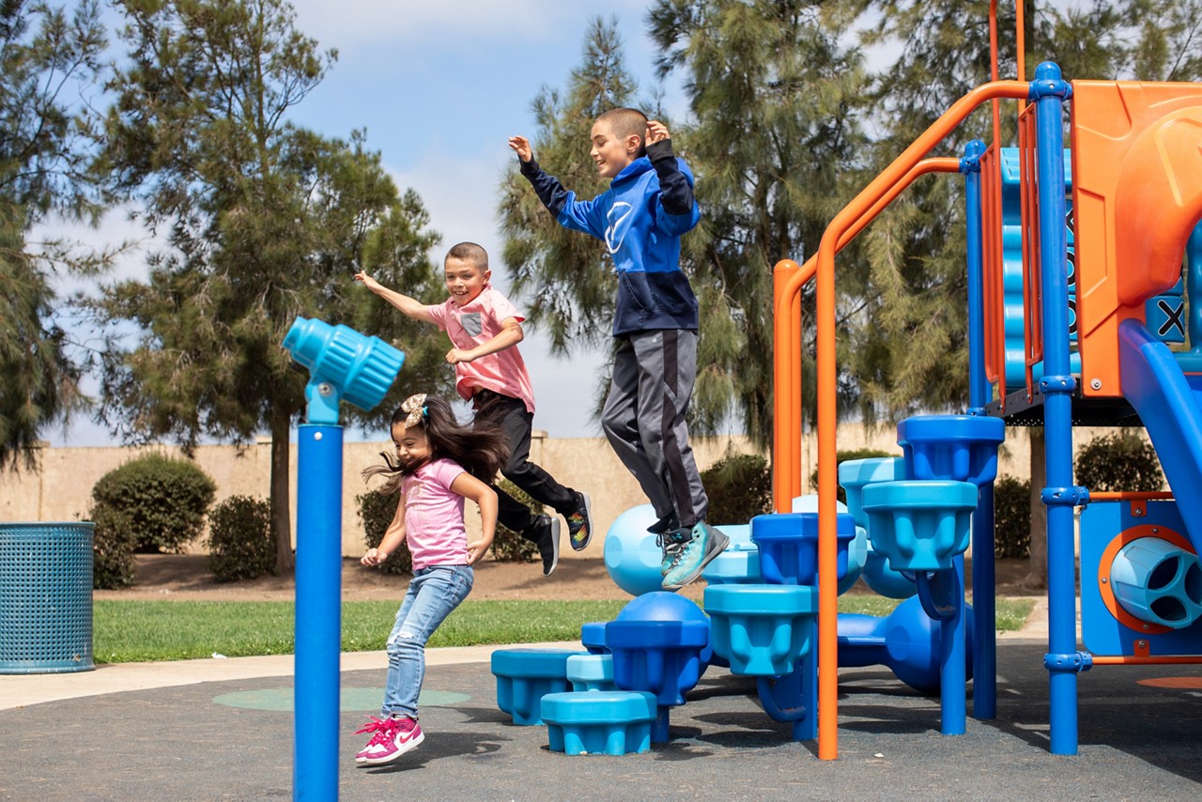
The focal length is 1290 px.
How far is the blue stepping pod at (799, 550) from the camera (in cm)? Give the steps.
Endpoints: (751, 537), (854, 537)
True size ~ 37.6 cm
Apparent size = 854 - 751 = 103 px
Distance = focal length * true size / apparent size = 1290 * 37.6 / 103 = 470.9 cm
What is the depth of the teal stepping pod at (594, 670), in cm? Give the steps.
Endpoints: (566, 672), (613, 672)
True size ~ 18.2 cm
Apparent size = 613 - 566 = 47 px
Distance = focal length * true size / apparent size = 1290 * 18.2 / 47 = 499.5 cm
